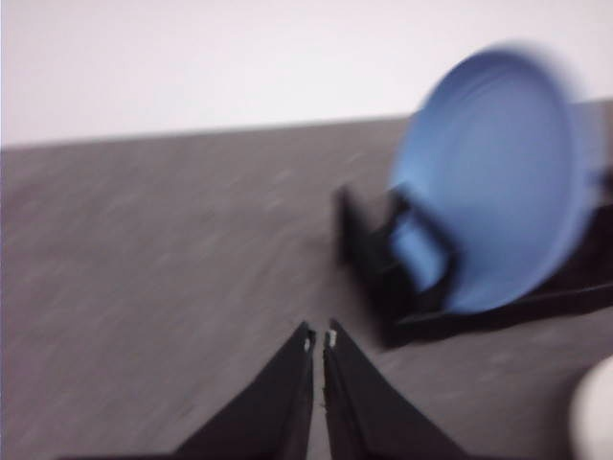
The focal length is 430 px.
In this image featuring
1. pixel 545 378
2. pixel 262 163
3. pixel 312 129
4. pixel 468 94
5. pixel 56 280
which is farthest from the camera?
pixel 312 129

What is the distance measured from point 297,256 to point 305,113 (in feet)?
1.241

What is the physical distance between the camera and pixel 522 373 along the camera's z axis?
301 millimetres

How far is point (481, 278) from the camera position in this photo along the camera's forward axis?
32.7 cm

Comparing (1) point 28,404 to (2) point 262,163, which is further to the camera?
(2) point 262,163

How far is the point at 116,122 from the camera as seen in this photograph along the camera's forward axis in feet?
2.247

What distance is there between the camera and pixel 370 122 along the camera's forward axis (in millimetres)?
737

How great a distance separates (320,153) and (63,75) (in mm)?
393

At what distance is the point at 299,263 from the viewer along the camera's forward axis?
1.355ft

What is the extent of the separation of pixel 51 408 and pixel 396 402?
0.291 metres

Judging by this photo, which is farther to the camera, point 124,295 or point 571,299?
point 124,295

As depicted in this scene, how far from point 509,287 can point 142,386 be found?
0.254 m

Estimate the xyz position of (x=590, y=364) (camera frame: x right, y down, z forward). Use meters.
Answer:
(0.190, 0.095, 0.305)

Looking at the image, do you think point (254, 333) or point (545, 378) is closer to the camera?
point (545, 378)

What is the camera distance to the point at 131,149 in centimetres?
65.7

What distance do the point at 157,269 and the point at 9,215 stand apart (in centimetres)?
23.0

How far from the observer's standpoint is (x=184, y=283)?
1.284ft

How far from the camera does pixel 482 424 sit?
0.270 metres

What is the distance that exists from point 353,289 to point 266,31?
1.511ft

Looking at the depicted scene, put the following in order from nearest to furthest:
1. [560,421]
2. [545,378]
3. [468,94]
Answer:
[560,421] → [545,378] → [468,94]

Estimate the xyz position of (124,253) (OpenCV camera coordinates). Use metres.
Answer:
(-0.191, 0.024, 0.431)

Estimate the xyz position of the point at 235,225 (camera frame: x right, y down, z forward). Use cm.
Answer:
(-9.1, -0.4, 47.1)

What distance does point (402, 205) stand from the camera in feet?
1.227
